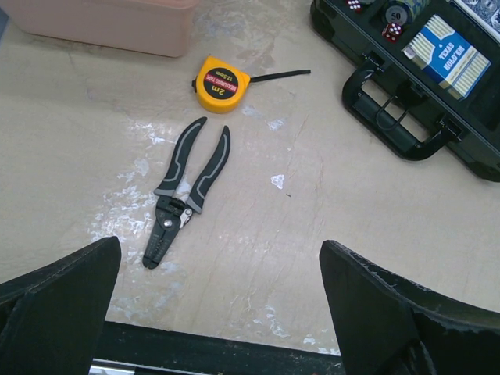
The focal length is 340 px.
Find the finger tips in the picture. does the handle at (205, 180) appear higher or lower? higher
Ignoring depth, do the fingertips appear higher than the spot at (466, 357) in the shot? yes
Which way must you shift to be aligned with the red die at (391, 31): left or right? right
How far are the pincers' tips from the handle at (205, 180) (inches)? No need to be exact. 9
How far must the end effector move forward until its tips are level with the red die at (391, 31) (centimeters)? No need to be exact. 33
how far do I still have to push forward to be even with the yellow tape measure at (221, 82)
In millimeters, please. 268
